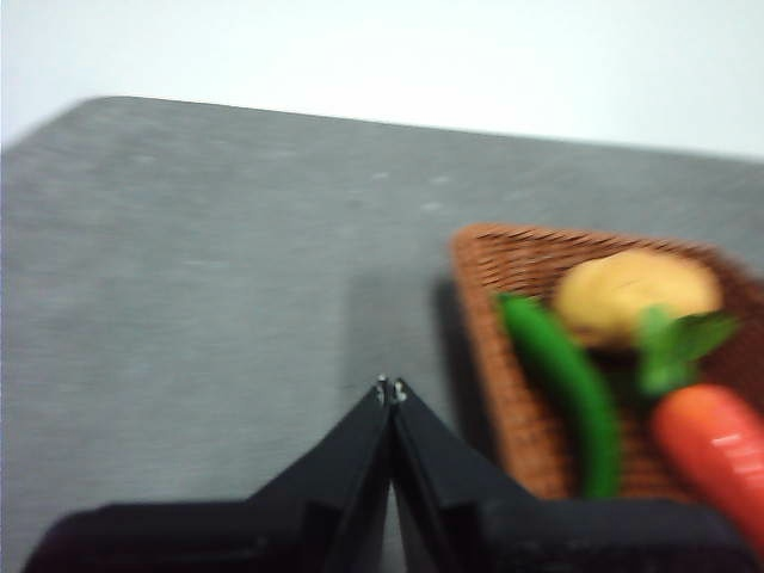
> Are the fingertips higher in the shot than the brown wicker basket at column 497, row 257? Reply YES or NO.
NO.
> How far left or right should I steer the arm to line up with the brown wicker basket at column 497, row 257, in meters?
About 0.070 meters right, I think.
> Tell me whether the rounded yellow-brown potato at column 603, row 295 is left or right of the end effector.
right
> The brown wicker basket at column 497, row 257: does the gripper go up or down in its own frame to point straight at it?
In the gripper's own frame, the vertical direction toward the brown wicker basket at column 497, row 257 is down.
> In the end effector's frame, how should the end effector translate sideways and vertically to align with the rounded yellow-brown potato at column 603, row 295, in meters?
Move the gripper 0.121 meters right and 0.041 meters down.
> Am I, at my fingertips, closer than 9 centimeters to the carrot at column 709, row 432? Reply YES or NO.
NO
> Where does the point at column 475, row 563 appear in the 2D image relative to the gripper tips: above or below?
In the 2D image, the point at column 475, row 563 is below the gripper tips.
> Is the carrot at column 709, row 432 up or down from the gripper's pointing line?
For pointing at the carrot at column 709, row 432, the required vertical shift in the gripper's frame is down.
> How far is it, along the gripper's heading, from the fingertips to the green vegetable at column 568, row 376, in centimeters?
Something like 12.9 centimeters.
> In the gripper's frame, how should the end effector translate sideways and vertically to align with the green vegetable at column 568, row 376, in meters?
The sideways and vertical offset from the gripper's axis to the green vegetable at column 568, row 376 is 0.091 meters right and 0.068 meters down.
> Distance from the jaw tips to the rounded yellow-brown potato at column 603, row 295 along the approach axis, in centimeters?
Roughly 17.3 centimeters.
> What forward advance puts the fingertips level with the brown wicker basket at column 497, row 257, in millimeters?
Something like 226 millimeters.
